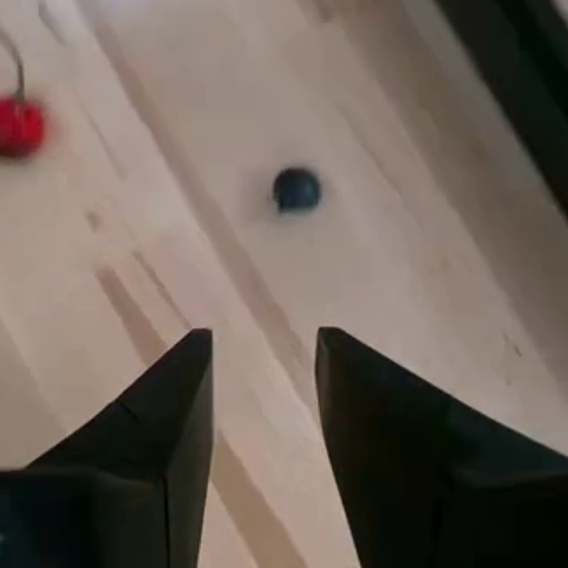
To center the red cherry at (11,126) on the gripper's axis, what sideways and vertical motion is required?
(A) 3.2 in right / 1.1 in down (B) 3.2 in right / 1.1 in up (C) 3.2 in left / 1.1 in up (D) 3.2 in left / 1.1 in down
C

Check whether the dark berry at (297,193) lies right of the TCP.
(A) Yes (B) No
A

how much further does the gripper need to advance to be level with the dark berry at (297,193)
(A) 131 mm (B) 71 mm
B

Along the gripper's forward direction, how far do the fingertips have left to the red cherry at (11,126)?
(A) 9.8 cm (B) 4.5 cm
A

